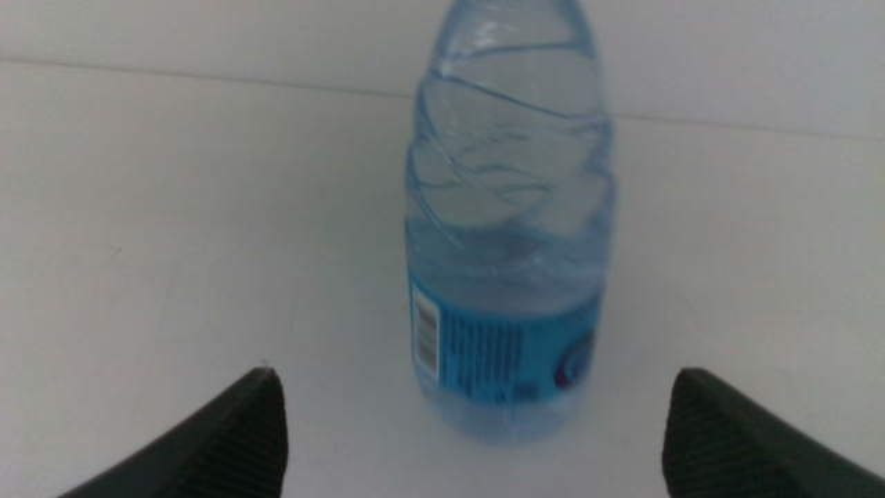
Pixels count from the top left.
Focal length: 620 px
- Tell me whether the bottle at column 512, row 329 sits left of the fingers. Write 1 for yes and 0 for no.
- 0
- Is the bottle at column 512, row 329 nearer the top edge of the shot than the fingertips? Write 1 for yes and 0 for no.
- 1
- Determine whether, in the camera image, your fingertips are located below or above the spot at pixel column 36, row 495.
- above
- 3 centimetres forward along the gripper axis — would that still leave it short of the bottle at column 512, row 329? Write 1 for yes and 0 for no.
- 1
